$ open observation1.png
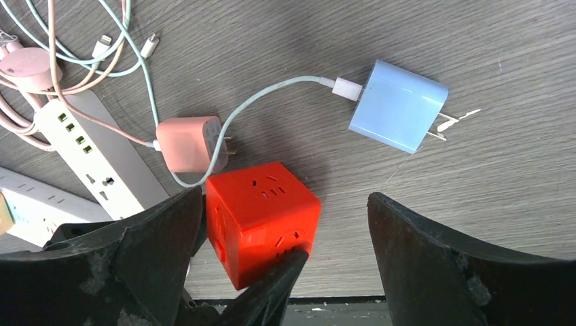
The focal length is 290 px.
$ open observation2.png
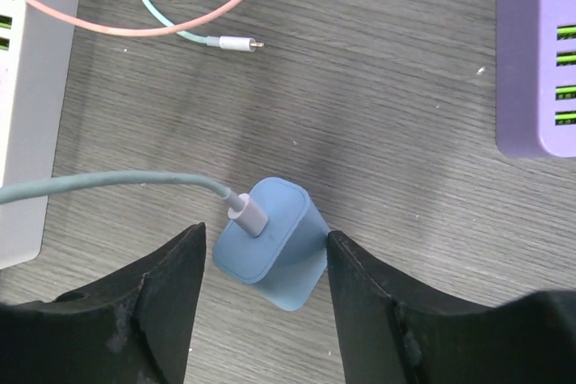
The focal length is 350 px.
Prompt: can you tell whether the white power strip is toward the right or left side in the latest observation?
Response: left

